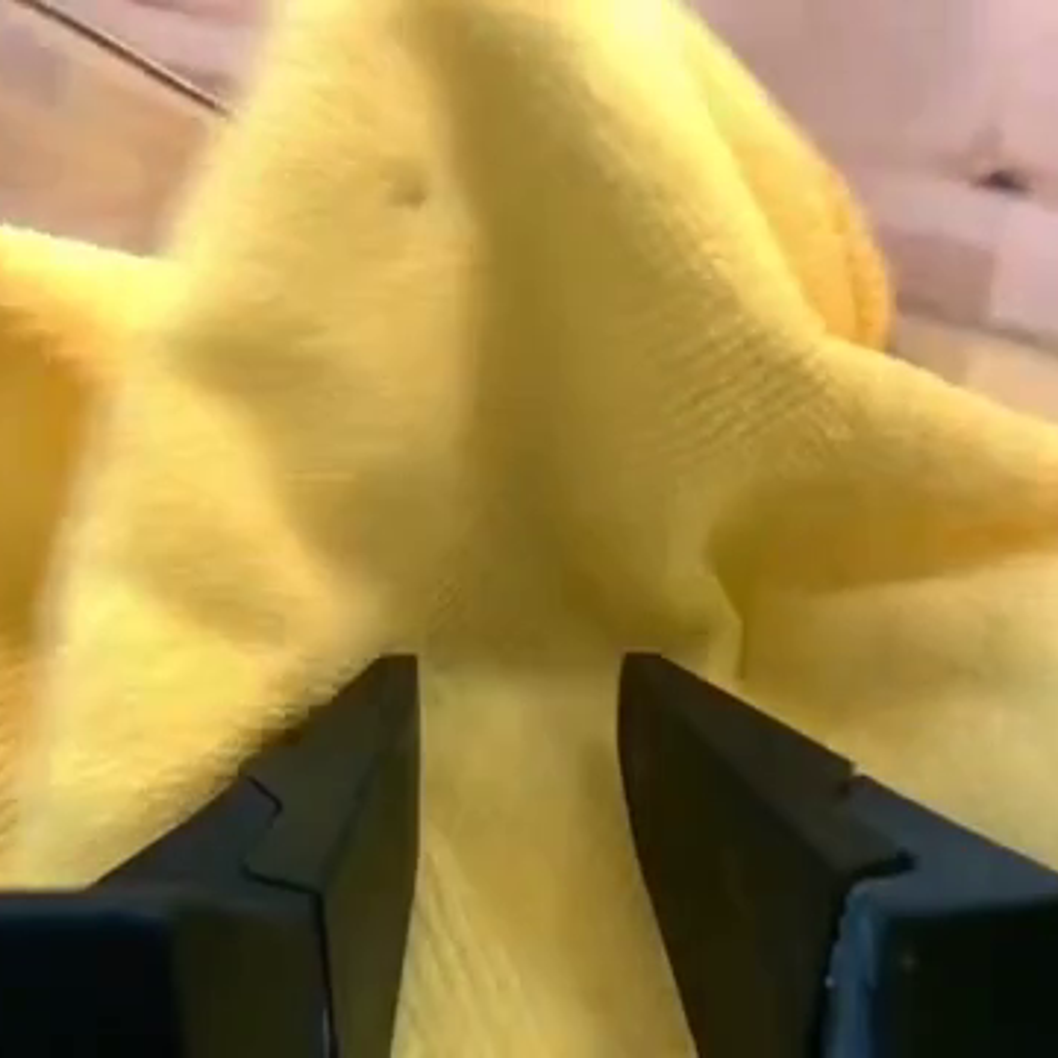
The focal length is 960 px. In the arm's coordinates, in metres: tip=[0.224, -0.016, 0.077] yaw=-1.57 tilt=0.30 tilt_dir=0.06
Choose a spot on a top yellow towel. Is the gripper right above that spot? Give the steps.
Top yellow towel: at (521, 601)
Where the gripper would land: (529, 676)
Offset right in the image ≈ -0.001 m
Offset up in the image ≈ 0.009 m
Image right, in the arm's axes = (cos(yaw), sin(yaw)) = (cos(-1.57), sin(-1.57)) = (0.001, -1.000)
Image up, in the arm's axes = (-sin(yaw), cos(yaw)) = (1.000, 0.001)
Move = offset right * image right + offset up * image up = -0.001 * (0.001, -1.000) + 0.009 * (1.000, 0.001) = (0.009, 0.001) m
New position = tip + move = (0.224, -0.016) + (0.009, 0.001) = (0.233, -0.015) m
Length of the move = sqrt(0.009^2 + 0.001^2) = 0.009 m
Lined up (within 0.02 m)? 0.009 < 0.02, so yes
